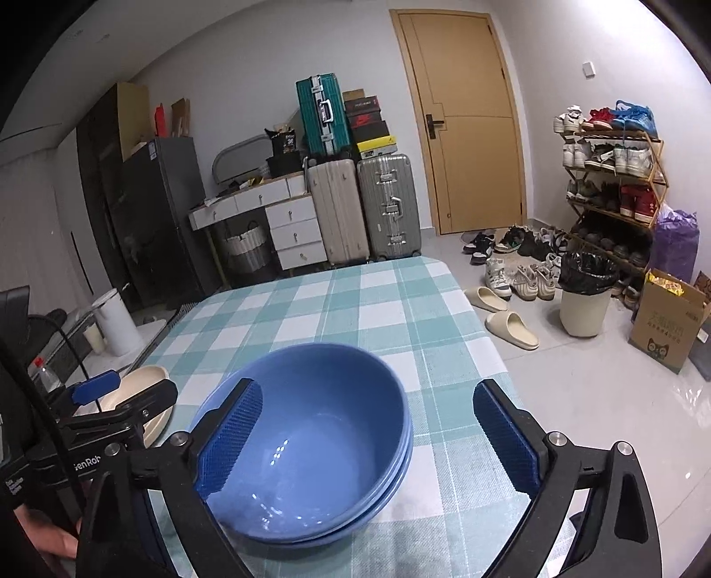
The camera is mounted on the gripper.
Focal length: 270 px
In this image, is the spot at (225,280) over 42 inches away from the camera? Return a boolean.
True
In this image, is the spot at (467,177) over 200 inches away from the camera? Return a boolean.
False
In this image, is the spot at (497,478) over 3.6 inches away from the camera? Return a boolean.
True
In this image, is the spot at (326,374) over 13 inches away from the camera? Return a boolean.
False
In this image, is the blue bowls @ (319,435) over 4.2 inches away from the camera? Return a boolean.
True
